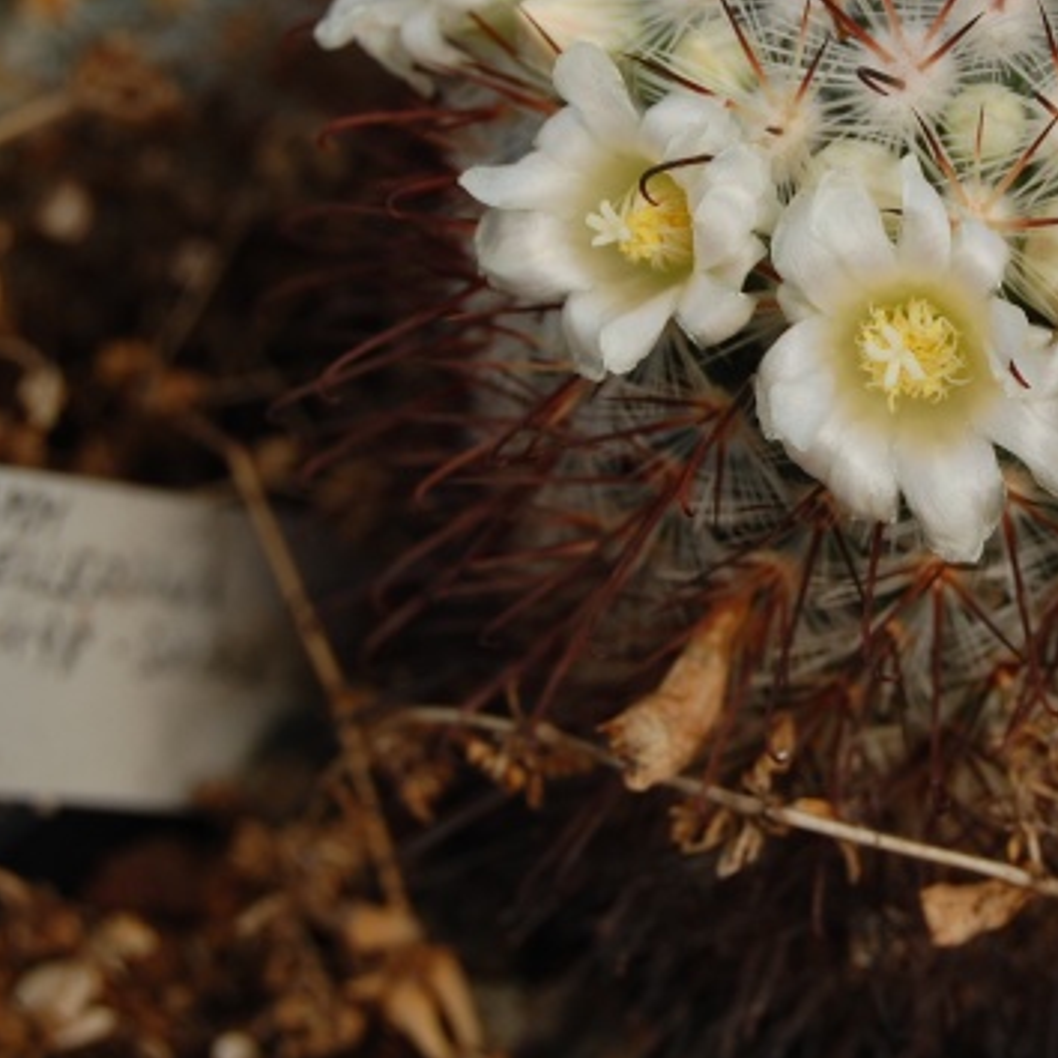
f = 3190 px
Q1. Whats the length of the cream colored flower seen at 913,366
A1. 1.7 centimeters

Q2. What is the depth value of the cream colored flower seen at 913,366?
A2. 14.5 centimeters

